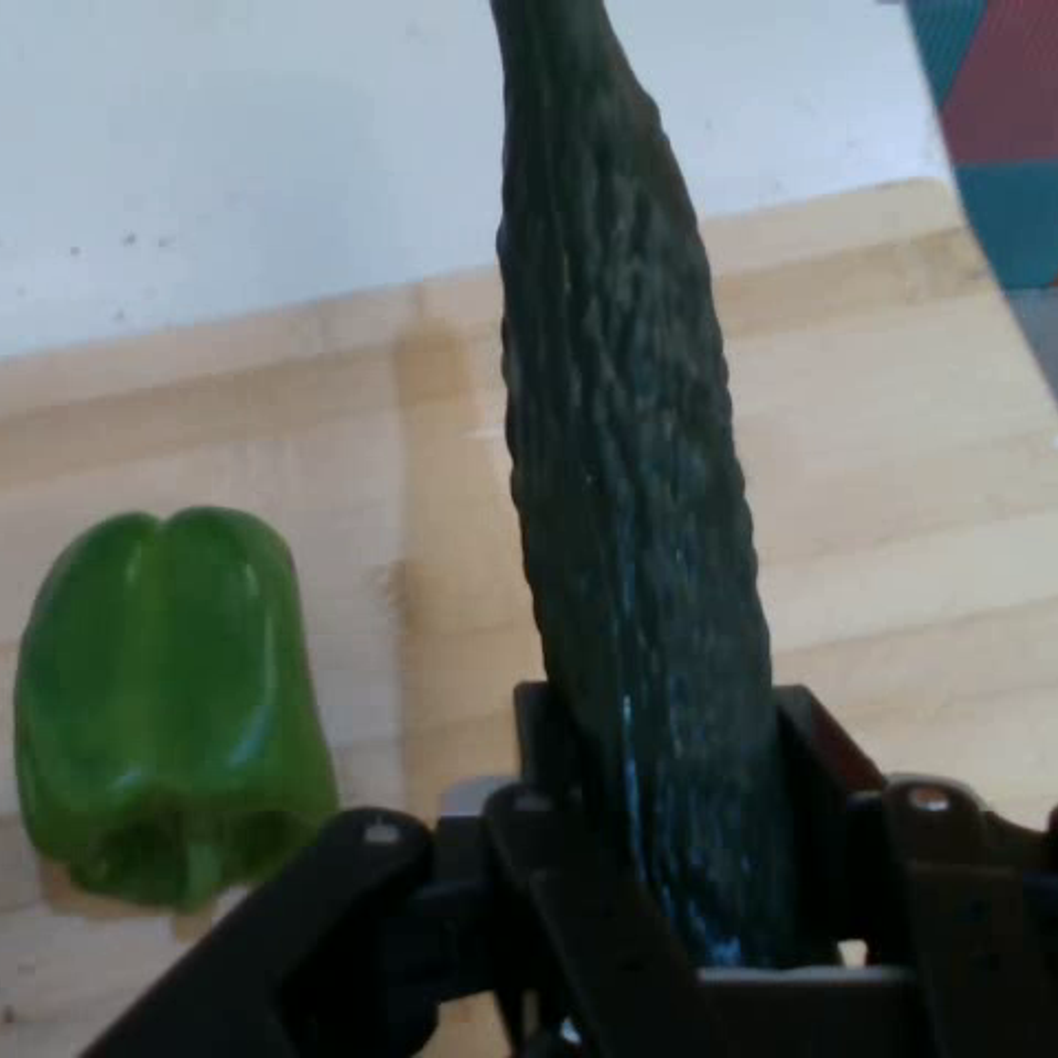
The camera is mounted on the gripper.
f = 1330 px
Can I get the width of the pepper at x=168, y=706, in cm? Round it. 6
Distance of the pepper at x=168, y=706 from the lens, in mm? 280
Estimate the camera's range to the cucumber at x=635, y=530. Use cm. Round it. 16
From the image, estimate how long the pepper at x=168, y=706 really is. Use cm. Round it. 9
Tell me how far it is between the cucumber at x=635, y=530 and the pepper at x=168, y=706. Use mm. 150
